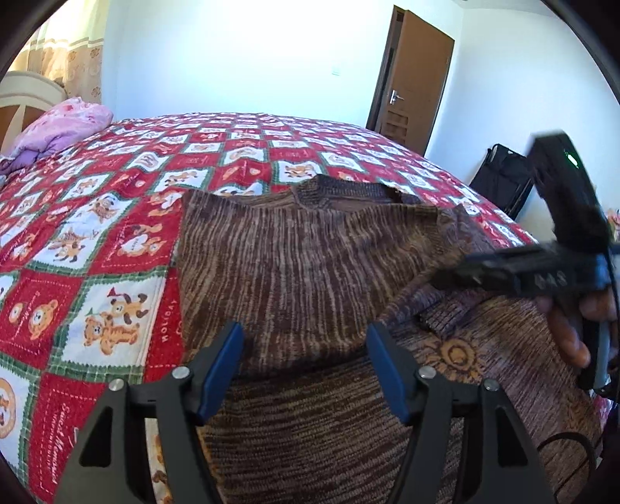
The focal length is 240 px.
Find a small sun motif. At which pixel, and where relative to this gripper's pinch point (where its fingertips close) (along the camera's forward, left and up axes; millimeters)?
[453,351], offset (2, -104, -26)

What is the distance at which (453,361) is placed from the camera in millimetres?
126

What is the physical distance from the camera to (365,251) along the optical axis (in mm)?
196

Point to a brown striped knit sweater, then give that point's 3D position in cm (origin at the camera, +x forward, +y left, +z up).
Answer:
[302,264], at (17.2, 0.1, 0.0)

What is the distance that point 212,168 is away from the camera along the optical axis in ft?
1.114

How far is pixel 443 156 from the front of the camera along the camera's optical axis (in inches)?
84.54

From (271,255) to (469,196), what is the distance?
23.79 inches

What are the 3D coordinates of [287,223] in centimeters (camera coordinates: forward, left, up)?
(21.3, 1.5, 3.7)

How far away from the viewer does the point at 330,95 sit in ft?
5.950

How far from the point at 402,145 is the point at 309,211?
245.5cm

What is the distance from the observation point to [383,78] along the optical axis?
1.699 m

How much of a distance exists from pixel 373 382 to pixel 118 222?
0.278 metres

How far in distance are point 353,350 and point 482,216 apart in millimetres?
501

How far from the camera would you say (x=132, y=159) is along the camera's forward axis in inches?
13.29

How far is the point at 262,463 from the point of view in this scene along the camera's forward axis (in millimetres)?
75

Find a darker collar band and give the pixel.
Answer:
(344, 192)

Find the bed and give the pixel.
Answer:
(128, 217)

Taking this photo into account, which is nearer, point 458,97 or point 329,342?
point 329,342

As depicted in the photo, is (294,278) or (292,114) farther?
(292,114)

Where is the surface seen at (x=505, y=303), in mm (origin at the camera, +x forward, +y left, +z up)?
(189, -224, -43)
